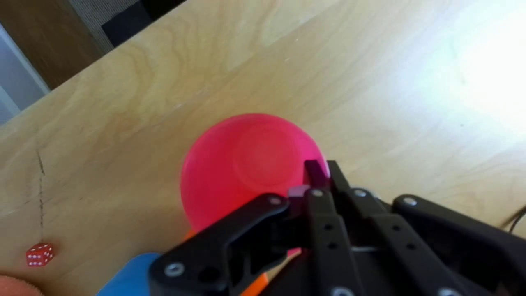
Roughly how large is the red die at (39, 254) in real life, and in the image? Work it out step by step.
Actual span ≈ 2.1 cm
Endpoints: (39, 243), (39, 266)
Apparent span = 266 − 243 = 23 px
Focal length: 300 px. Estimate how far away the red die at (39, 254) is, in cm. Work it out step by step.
Depth = focal length × actual span / apparent span = 300 × 2.1 / 23 = 27.4 cm
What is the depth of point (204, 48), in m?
0.258
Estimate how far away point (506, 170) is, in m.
0.298
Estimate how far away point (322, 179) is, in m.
0.144
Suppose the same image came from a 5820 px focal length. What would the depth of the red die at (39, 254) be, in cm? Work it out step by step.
Depth = focal length × actual span / apparent span = 5820 × 2.1 / 23 = 531.4 cm
